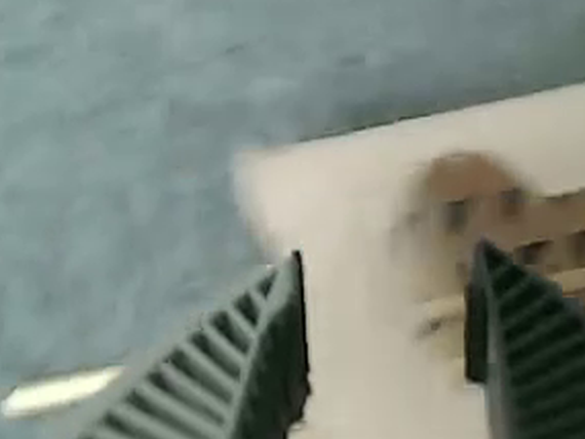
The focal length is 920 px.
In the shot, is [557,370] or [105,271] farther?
[105,271]

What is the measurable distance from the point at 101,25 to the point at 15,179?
5.0cm

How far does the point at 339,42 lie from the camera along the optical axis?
265mm

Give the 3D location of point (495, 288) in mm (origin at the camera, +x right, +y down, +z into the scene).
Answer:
(26, 9, 120)

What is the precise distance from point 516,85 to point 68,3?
0.437ft

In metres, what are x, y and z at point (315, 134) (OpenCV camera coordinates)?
(0.006, -0.024, 0.260)

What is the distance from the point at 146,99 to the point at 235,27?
0.03 metres

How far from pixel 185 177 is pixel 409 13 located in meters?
0.08

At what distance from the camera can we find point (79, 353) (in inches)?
10.07

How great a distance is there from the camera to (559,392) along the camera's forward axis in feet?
0.32

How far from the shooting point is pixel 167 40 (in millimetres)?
271

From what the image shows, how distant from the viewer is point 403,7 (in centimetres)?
26.4

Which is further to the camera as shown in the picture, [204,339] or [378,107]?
[378,107]

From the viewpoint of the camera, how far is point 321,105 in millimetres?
261

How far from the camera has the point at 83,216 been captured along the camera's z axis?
26.3 centimetres

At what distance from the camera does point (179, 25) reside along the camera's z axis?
10.70 inches

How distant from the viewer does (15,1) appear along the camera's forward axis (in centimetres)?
28.0

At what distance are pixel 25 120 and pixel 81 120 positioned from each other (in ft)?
0.05

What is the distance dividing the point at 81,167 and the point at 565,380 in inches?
7.51

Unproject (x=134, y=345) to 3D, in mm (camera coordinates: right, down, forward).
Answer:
(-41, 33, 254)
